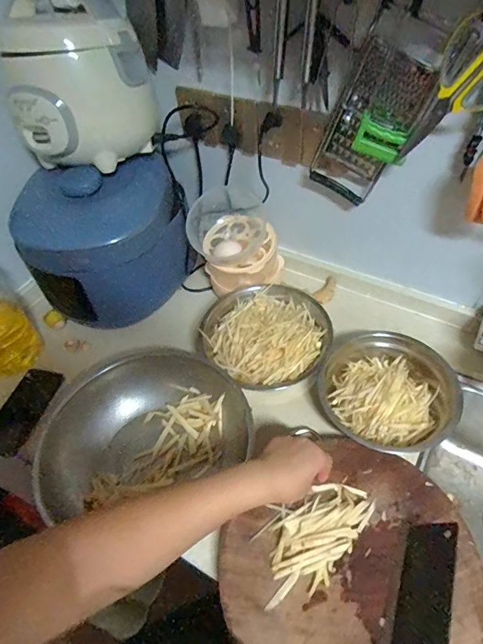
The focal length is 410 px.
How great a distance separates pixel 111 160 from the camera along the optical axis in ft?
2.33

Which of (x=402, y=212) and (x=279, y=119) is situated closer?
(x=279, y=119)

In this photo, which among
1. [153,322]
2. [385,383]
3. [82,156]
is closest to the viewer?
[385,383]

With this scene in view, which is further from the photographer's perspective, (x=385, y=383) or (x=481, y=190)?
(x=385, y=383)

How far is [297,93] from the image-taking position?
1.984 ft

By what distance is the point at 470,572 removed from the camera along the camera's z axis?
48.3 centimetres

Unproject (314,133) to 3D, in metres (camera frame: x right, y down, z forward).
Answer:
(0.117, -0.303, 0.658)

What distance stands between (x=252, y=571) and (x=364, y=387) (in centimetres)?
30.7

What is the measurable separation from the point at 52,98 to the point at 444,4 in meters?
0.53

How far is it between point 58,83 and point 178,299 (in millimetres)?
414

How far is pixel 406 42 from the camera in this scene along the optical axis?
19.60 inches

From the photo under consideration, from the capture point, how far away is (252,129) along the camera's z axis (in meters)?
0.70

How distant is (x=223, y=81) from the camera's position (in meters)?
0.68

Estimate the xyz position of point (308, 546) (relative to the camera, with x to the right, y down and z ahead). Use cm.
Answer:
(8.4, 28.2, 50.9)

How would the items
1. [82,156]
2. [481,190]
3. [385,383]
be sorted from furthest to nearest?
[82,156] → [385,383] → [481,190]

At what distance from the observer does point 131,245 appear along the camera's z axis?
72.2 centimetres

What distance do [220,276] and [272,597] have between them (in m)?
0.51

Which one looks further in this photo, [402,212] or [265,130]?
[402,212]

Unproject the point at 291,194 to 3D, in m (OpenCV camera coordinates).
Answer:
(0.094, -0.239, 0.767)

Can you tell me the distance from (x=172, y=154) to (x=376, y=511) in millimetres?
734

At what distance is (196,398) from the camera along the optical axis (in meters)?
0.70

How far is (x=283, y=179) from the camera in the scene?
744mm

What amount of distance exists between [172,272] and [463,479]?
2.305ft
